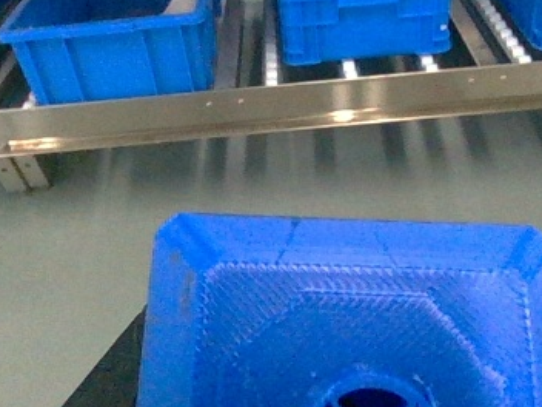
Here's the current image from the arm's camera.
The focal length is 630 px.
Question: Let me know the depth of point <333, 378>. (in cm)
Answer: 6.5 centimetres

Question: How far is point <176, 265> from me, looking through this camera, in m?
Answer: 0.068 metres

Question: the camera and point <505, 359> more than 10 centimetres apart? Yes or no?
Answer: no

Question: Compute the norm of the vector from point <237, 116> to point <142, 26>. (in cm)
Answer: 24.0 centimetres

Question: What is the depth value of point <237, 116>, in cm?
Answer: 115.1 centimetres

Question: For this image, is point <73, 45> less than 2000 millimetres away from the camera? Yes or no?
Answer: yes

